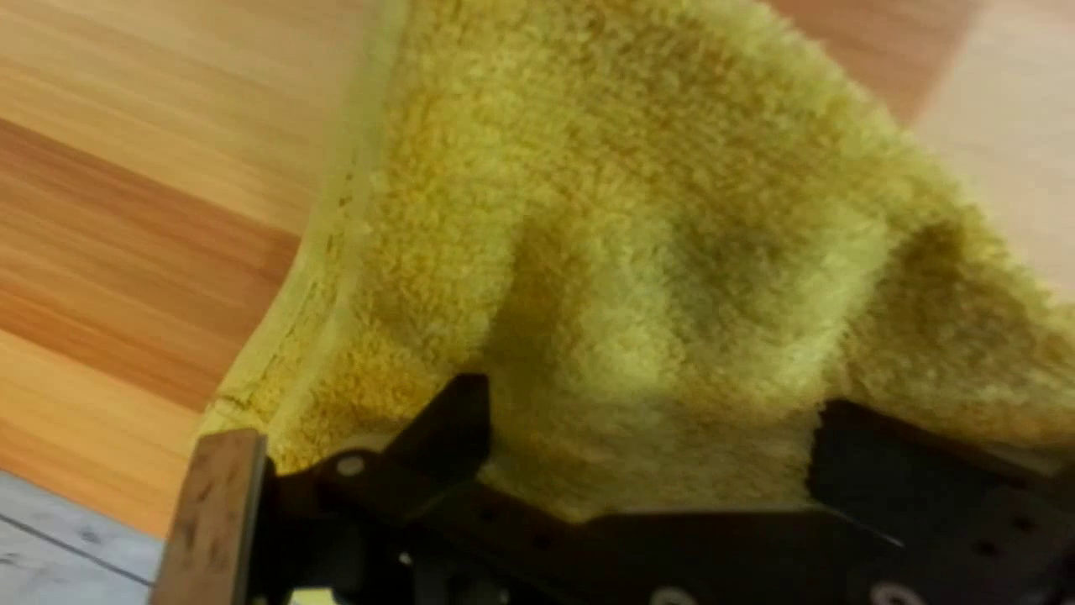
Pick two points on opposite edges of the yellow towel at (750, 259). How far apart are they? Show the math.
Physical size ≈ 14.2 cm
Edges: (296, 259), (1009, 259)
Size in pixels = 1009 − 296 = 713 px
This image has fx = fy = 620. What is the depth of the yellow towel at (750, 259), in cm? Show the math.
Distance = focal length × physical size / size in pixels = 620 × 14.2 / 713 = 12.3 cm
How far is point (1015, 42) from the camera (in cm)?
10.5
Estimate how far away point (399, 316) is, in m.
0.14
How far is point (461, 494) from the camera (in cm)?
9.3
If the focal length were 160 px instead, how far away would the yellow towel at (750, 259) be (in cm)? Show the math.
Distance = focal length × physical size / size in pixels = 160 × 14.2 / 713 = 3.2 cm
